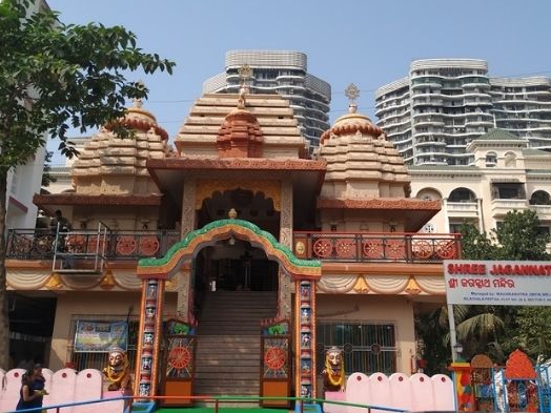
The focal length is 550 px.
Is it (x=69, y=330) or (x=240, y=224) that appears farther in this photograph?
(x=69, y=330)

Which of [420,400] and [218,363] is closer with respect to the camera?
[420,400]

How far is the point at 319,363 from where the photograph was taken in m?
14.6

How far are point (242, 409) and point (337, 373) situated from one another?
2239 mm

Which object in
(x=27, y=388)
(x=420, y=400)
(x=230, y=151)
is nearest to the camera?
(x=27, y=388)

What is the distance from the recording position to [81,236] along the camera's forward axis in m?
15.4

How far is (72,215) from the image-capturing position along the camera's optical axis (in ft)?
58.0

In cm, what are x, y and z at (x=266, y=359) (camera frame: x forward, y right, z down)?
(1210, -20, 340)

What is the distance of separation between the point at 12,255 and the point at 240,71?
389 inches

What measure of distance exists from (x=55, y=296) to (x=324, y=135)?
37.2 feet

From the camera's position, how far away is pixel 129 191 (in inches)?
724

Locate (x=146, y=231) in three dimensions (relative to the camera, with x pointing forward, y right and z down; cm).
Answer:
(1492, -350, 69)

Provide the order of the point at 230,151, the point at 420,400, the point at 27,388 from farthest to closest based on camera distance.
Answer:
the point at 230,151, the point at 420,400, the point at 27,388

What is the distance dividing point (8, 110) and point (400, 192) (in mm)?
12842

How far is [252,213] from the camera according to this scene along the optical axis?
19.0 m

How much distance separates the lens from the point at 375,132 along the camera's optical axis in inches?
820

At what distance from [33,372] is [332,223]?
33.9 feet

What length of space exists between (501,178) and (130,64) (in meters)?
39.9

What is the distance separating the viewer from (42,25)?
41.0 feet

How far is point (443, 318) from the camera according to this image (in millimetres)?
22221

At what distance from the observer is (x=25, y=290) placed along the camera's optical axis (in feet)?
48.4

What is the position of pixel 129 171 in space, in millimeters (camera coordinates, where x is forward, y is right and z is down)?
(18398, -4880, -1164)

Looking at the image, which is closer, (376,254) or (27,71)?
(27,71)
